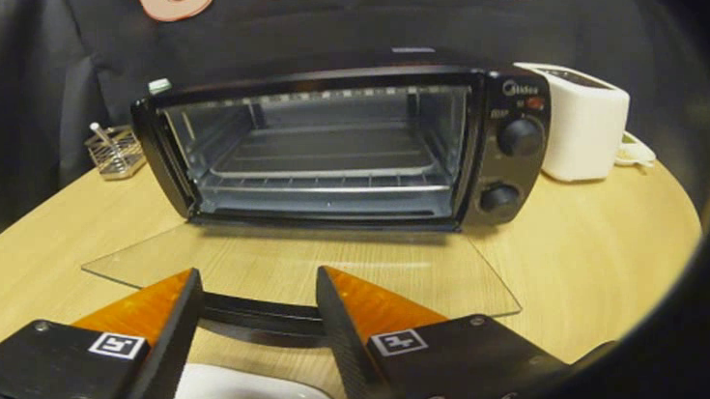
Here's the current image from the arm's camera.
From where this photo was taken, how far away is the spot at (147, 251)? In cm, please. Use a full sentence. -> The spot at (147, 251) is at a depth of 31.8 cm.
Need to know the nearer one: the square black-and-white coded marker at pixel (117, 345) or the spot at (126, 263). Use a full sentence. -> The nearer to the camera, of the square black-and-white coded marker at pixel (117, 345) and the spot at (126, 263), is the square black-and-white coded marker at pixel (117, 345).
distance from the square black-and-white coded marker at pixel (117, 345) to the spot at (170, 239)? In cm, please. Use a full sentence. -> The Euclidean distance from the square black-and-white coded marker at pixel (117, 345) to the spot at (170, 239) measures 32.5 cm.
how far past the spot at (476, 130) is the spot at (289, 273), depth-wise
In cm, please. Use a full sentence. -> Relative to the camera, the spot at (289, 273) is deeper than the spot at (476, 130) by 6.7 cm.
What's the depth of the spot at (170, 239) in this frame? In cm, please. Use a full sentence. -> The distance between the camera and the spot at (170, 239) comes out to 34.0 cm.
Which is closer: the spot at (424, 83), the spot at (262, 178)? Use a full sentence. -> Looking at the spot at (424, 83) and the spot at (262, 178), the camera sits closer to the spot at (424, 83).
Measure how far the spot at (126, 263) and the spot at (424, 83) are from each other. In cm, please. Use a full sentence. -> The estimated distance from the spot at (424, 83) to the spot at (126, 263) is 38.6 cm.
